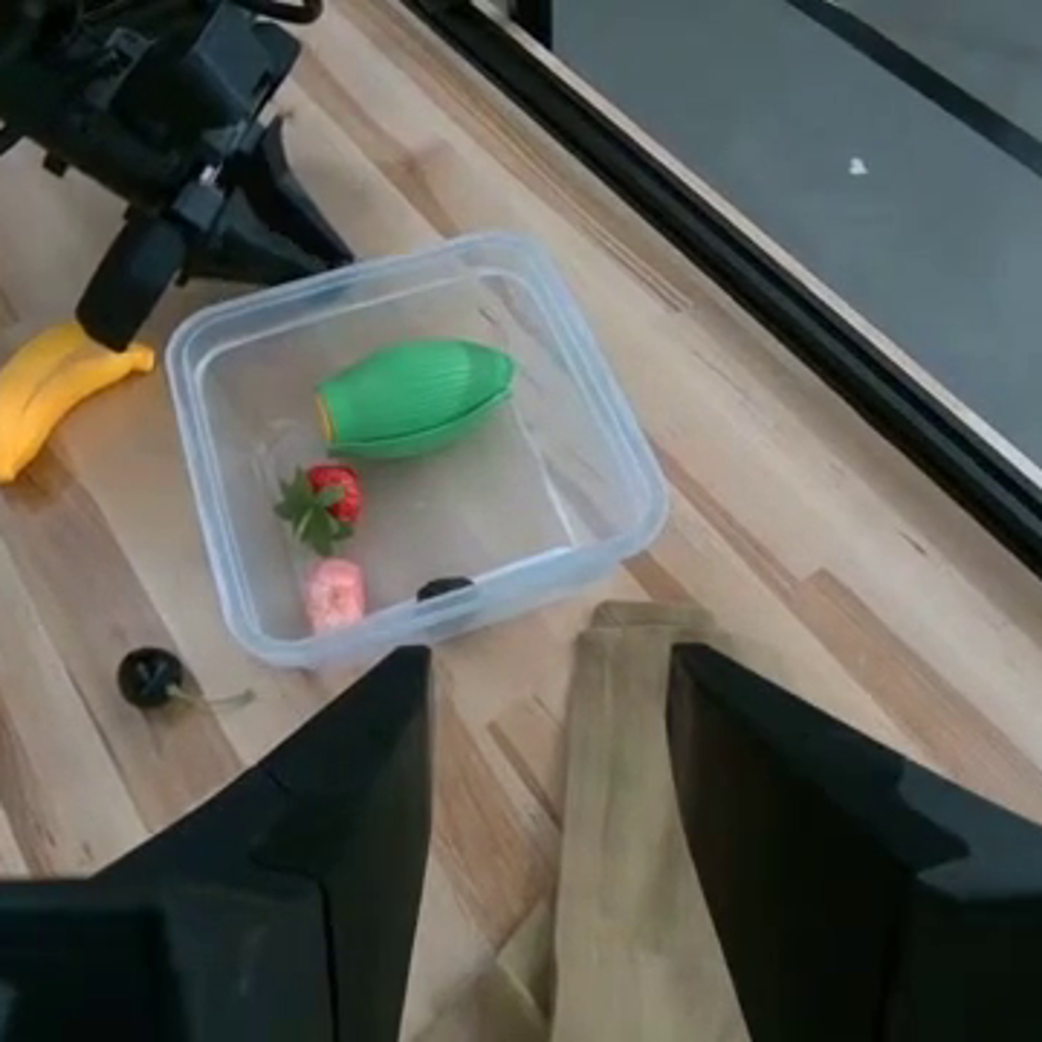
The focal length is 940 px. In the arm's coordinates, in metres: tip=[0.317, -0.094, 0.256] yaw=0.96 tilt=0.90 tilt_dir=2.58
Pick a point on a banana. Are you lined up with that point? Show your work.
Banana: pixel (59, 366)
Spot straight below the gripper: (545, 951)
Gap right in the picture ≈ -0.220 m
Gap up in the picture ≈ 0.250 m
Picture right, in the arm's axes = (cos(yaw), sin(yaw)) = (cos(0.96), sin(0.96)) = (0.574, 0.819)
Picture up, in the arm's axes = (-sin(yaw), cos(yaw)) = (-0.819, 0.574)
Move = gap right × picture right + gap up × picture up = -0.220 × (0.574, 0.819) + 0.250 × (-0.819, 0.574) = (-0.331, -0.037) m
Goal = tip + move = (0.317, -0.094) + (-0.331, -0.037) = (-0.014, -0.131) m
Distance to move = √((-0.331)² + (-0.037)²) = 0.333 m
Lined up (within 0.02 m)? 0.333 ≥ 0.02, so no
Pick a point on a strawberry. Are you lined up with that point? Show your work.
Strawberry: pixel (322, 502)
Spot straight below the gripper: (545, 951)
Gap right in the picture ≈ -0.087 m
Gap up in the picture ≈ 0.170 m
Picture right, in the arm's axes = (cos(yaw), sin(yaw)) = (cos(0.96), sin(0.96)) = (0.574, 0.819)
Picture up, in the arm's axes = (-sin(yaw), cos(yaw)) = (-0.819, 0.574)
Move = gap right × picture right + gap up × picture up = -0.087 × (0.574, 0.819) + 0.170 × (-0.819, 0.574) = (-0.189, 0.026) m
Goal = tip + move = (0.317, -0.094) + (-0.189, 0.026) = (0.128, -0.068) m
Distance to move = √((-0.189)² + 0.026²) = 0.191 m
Lined up (within 0.02 m)? 0.191 ≥ 0.02, so no
